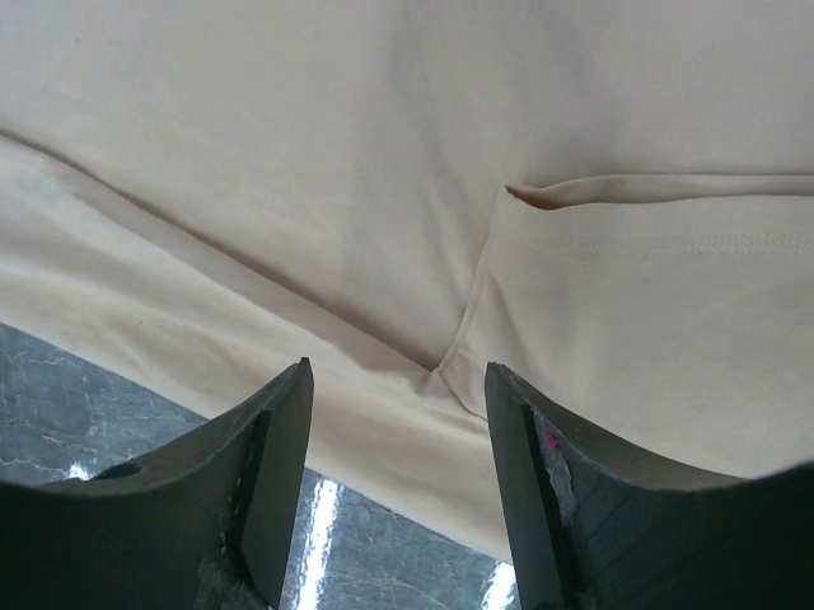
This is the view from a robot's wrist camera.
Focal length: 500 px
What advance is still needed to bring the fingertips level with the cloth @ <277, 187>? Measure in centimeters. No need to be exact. Close to 12 centimeters.
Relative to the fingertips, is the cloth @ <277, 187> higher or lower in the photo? The cloth @ <277, 187> is higher in the photo.
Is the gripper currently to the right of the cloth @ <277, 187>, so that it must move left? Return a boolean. true
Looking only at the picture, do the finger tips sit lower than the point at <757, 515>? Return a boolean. False.
